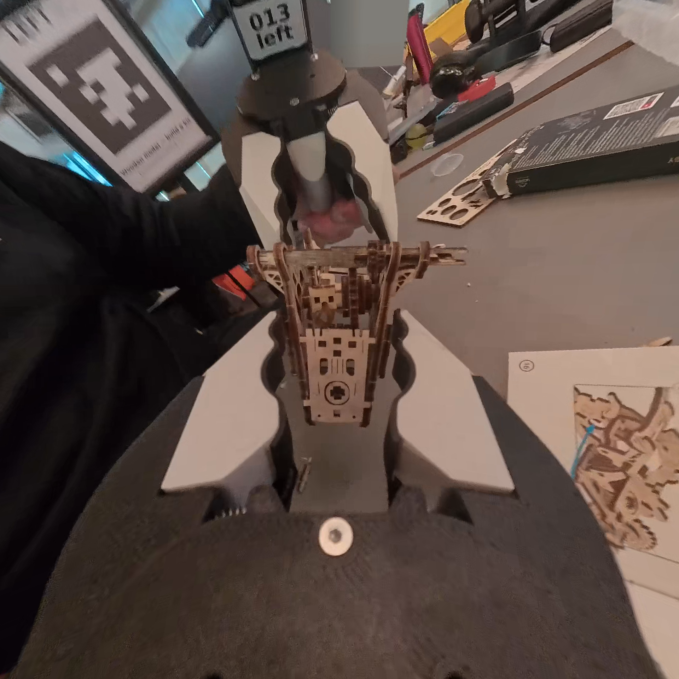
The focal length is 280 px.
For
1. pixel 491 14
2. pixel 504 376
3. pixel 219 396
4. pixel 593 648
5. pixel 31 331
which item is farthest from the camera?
pixel 491 14

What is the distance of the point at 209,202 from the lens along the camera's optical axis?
0.32 m

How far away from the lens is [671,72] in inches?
11.61

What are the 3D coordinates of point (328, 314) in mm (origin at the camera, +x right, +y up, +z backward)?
(-6, 12, -145)

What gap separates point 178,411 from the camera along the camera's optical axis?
78 mm

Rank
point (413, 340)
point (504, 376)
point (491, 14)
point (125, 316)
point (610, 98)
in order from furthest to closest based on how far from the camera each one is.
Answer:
point (491, 14)
point (610, 98)
point (125, 316)
point (504, 376)
point (413, 340)

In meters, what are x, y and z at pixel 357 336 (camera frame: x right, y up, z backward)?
(0.009, 0.001, -0.134)

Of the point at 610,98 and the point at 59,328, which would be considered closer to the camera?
the point at 59,328

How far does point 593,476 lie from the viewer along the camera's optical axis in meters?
0.12

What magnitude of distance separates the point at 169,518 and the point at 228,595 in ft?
0.07

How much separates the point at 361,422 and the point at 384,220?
105mm

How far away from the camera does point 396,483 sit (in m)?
0.17

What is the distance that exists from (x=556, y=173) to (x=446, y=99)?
53.8 centimetres

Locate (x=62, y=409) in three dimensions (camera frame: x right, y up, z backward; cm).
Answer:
(-21.4, -5.4, -22.1)

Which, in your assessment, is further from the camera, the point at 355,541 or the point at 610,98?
the point at 610,98

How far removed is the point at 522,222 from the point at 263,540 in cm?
31.6

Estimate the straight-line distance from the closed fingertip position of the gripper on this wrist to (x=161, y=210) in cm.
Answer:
33.0

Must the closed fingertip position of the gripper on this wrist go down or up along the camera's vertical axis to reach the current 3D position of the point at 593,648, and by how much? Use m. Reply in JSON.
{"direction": "down", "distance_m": 0.057}

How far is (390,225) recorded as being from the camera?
146mm

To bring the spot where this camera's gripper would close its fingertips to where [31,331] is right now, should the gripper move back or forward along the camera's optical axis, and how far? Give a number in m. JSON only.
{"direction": "forward", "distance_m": 0.067}

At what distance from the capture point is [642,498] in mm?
105

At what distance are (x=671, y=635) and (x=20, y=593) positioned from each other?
0.33 metres

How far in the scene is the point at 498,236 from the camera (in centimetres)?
27.0

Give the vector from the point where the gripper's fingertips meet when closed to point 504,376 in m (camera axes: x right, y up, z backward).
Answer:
(0.102, -0.037, -0.023)

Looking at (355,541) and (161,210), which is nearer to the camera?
(355,541)

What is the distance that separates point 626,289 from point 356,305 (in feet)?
0.55

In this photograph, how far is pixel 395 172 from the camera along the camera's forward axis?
1.087 ft
